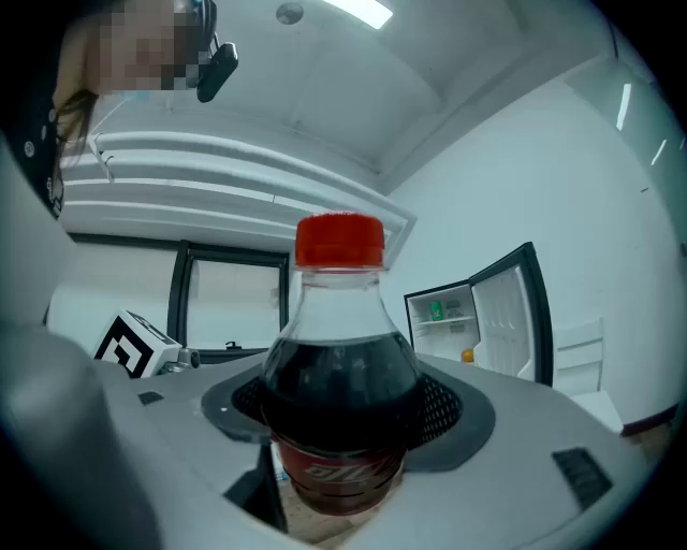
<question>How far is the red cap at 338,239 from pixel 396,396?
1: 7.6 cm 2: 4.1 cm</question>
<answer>1: 7.6 cm</answer>
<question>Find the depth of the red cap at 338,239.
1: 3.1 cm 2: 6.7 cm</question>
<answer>2: 6.7 cm</answer>
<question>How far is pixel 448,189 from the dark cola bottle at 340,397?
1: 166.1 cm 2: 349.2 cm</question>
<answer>1: 166.1 cm</answer>
